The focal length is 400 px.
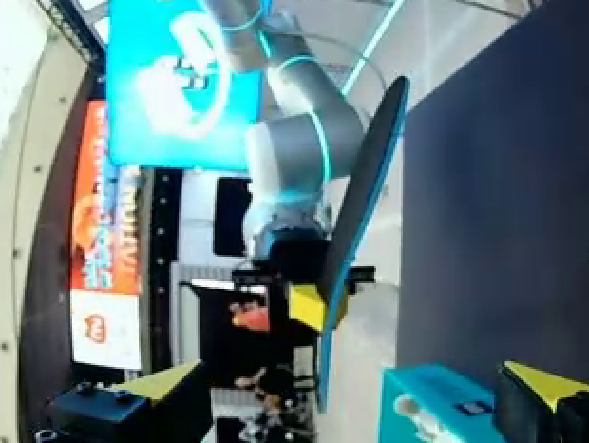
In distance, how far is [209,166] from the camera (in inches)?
64.13

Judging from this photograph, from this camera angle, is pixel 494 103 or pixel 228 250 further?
pixel 228 250

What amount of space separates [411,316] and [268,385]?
642.7 centimetres

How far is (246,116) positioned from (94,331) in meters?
6.290

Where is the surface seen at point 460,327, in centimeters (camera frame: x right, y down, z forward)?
(32.3, 21.4, 72.7)

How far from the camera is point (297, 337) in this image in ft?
1.305

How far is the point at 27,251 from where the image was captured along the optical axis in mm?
5049

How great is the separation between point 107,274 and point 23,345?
193.6 cm

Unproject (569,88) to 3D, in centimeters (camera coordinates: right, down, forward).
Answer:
(37.3, -18.7, 43.9)

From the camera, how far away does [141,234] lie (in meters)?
6.293

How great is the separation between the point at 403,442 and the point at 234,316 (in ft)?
20.290

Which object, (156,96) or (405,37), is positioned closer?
(156,96)

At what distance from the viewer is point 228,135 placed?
1.585m

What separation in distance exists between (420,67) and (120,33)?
95.21 inches

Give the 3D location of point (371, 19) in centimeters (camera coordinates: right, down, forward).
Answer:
(78.3, -221.4, 396.3)

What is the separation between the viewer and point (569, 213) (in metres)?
0.445

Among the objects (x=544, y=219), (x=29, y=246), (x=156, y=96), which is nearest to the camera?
(x=544, y=219)

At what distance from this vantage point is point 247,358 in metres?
6.756

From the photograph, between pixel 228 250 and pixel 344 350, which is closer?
pixel 344 350

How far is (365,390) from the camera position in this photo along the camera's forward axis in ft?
13.309

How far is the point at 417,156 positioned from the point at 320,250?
72.2cm

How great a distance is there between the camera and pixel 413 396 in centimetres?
61.2

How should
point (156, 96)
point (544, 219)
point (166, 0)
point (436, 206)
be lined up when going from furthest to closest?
point (156, 96)
point (166, 0)
point (436, 206)
point (544, 219)
